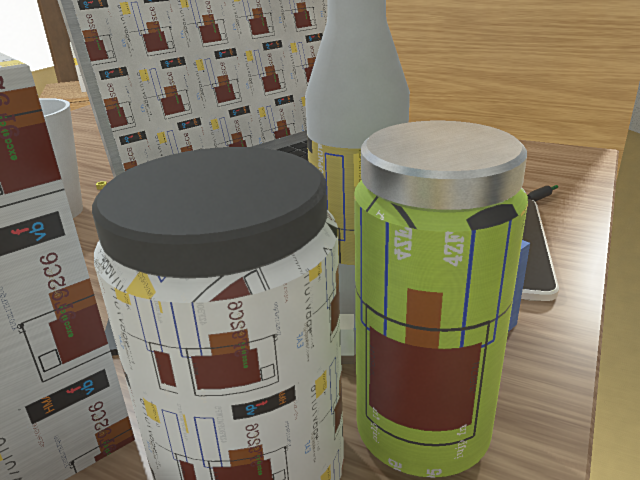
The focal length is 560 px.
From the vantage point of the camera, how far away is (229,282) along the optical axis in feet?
0.55

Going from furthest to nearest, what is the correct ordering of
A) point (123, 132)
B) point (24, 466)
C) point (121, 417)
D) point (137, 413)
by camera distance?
1. point (123, 132)
2. point (121, 417)
3. point (24, 466)
4. point (137, 413)

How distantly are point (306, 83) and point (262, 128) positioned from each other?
8.0cm

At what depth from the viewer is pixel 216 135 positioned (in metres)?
0.58

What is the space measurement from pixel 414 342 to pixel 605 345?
4.794 ft

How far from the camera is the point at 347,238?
13.10 inches

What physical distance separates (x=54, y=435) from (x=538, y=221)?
1.222ft

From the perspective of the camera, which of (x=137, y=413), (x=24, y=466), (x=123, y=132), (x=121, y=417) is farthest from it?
(x=123, y=132)

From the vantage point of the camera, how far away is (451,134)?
0.21 m

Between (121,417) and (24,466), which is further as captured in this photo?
(121,417)

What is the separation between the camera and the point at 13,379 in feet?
0.74

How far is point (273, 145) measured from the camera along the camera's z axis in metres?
0.62

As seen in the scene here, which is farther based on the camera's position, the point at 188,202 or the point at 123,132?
the point at 123,132

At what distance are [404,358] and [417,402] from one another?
22 mm

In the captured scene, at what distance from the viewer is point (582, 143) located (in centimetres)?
74.0

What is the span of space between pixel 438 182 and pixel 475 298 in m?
0.05

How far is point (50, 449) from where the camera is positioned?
248 mm

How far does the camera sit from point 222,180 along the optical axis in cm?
19.6

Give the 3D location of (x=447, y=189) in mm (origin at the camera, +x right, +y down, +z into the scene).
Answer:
(42, -17, 182)

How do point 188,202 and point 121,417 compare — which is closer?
point 188,202

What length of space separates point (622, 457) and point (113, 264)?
4.194 ft

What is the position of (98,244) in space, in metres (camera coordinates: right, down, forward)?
(-0.079, 0.002, 0.197)

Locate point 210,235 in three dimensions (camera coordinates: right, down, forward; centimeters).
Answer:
(-3.2, -0.1, 16.0)
